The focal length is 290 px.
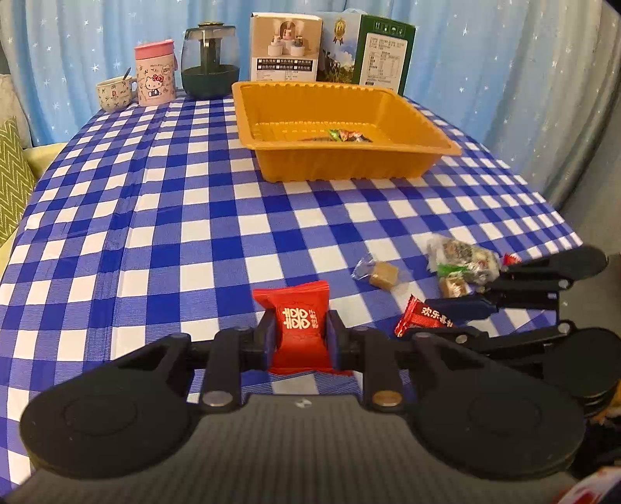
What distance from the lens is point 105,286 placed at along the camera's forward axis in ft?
0.663

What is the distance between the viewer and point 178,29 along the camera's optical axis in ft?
1.995

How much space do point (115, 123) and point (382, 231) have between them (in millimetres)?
506

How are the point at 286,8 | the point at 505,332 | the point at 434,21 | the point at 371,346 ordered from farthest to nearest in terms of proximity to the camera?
the point at 434,21
the point at 286,8
the point at 505,332
the point at 371,346

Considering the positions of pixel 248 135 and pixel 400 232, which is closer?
pixel 248 135

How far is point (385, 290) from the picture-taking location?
0.233 meters

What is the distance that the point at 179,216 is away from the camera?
270 millimetres

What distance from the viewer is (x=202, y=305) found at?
0.206 m

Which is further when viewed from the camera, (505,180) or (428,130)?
(505,180)

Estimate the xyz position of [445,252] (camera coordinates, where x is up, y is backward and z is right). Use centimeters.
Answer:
(-0.6, -24.5, 13.1)

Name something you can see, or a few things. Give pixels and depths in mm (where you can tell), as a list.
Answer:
- bright red snack packet (299,310): 149 mm
- green-wrapped sweet (452,285): 224 mm
- clear-wrapped caramel (382,275)
- clear snack pack (464,259)
- mug (115,92): 450 mm
- orange tray (349,170): 327 mm

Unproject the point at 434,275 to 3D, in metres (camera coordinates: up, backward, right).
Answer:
(-0.028, -0.249, 0.121)

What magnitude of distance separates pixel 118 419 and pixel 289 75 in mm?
592

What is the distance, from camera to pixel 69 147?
357 millimetres

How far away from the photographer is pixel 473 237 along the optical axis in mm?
295

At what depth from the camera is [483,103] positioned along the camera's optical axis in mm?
813

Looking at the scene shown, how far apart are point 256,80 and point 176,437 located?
583 mm

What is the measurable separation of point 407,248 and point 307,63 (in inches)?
17.05
